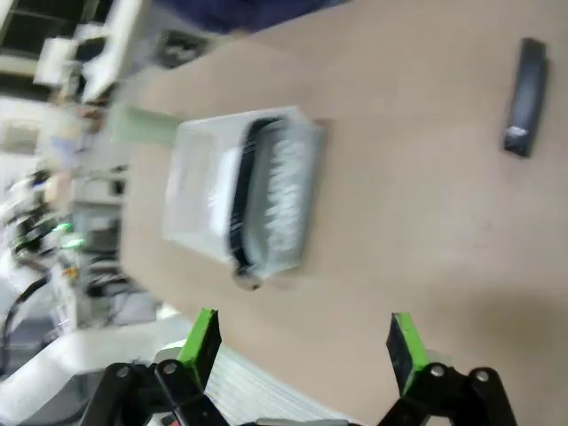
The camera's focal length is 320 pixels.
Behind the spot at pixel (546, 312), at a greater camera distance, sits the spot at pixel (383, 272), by 15.1 cm.
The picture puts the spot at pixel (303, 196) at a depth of 42.4 cm.
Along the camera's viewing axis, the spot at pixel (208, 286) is 71.0 cm out.
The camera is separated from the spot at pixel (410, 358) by 9.8 cm.
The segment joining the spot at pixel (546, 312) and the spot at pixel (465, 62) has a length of 27.8 cm.
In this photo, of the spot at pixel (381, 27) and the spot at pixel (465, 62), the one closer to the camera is the spot at pixel (465, 62).
